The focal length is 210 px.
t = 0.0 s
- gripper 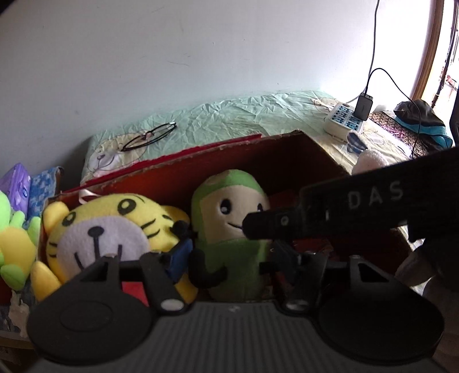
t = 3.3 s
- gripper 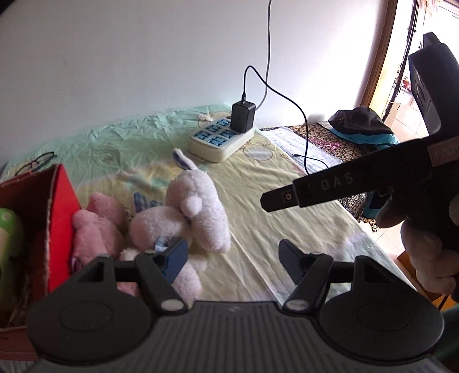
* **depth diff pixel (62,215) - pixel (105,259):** 7.9 centimetres
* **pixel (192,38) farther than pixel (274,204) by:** 30.6 centimetres
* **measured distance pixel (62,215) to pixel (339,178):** 24.1 centimetres
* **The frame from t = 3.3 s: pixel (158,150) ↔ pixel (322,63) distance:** 79.2 centimetres
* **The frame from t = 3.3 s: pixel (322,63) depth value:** 76.3 centimetres
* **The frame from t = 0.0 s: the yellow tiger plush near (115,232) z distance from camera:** 13.3 centimetres
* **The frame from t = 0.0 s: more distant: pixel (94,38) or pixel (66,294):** pixel (94,38)
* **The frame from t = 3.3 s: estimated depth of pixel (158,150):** 44.5 centimetres
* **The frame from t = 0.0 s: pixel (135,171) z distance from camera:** 17.9 centimetres
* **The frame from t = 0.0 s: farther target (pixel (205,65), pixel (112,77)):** pixel (205,65)
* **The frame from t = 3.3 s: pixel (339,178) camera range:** 10.5 centimetres
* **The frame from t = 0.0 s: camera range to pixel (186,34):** 39.8 centimetres
